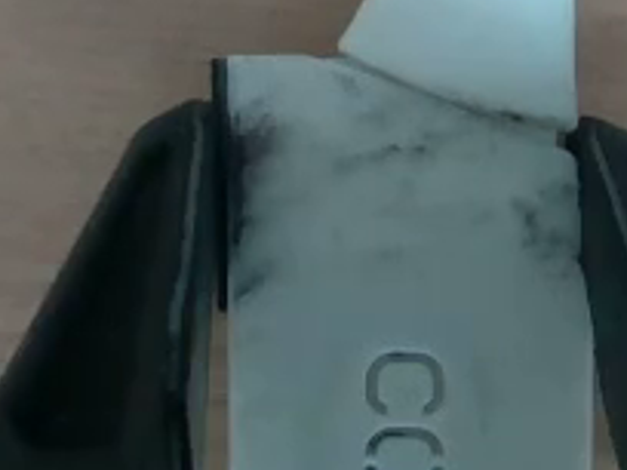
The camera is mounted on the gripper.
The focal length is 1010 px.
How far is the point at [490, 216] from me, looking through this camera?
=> 120 mm.
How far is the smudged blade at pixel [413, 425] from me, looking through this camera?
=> 118 mm.
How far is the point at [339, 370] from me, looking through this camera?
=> 118 mm.
